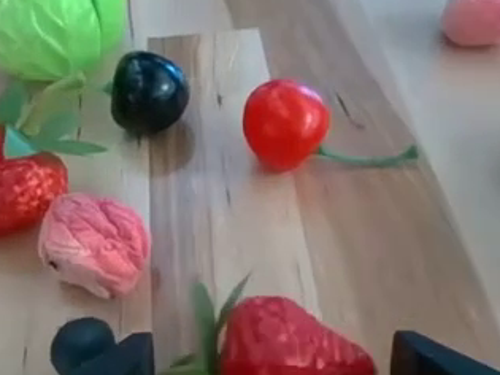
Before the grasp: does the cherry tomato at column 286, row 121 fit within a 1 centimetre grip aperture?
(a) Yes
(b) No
(b) No
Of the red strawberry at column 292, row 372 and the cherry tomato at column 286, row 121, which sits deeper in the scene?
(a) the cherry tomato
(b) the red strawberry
(a) the cherry tomato
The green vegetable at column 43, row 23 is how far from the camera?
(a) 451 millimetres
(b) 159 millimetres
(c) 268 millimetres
(b) 159 millimetres
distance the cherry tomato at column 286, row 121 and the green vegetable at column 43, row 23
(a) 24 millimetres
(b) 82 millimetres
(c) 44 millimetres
(b) 82 millimetres
